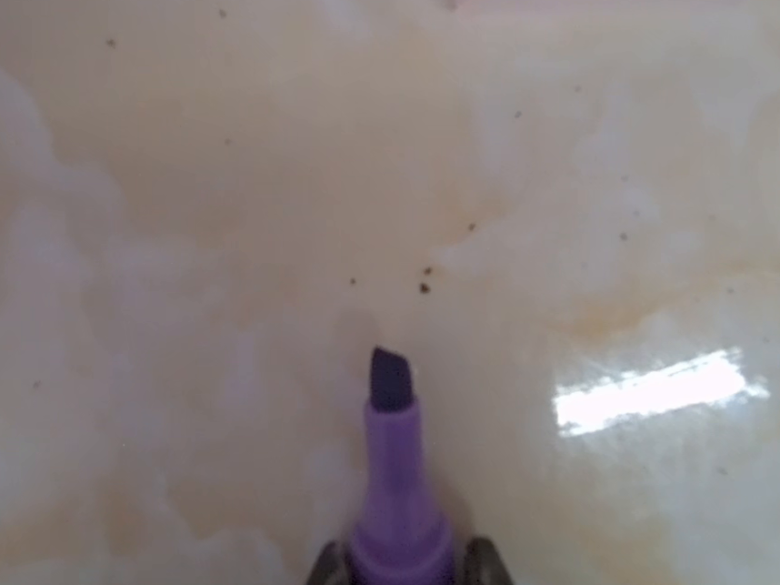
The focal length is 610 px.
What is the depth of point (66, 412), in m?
0.09
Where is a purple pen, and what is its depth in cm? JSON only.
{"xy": [401, 542], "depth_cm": 8.2}
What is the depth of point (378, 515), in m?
0.08
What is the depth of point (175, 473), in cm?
9.2
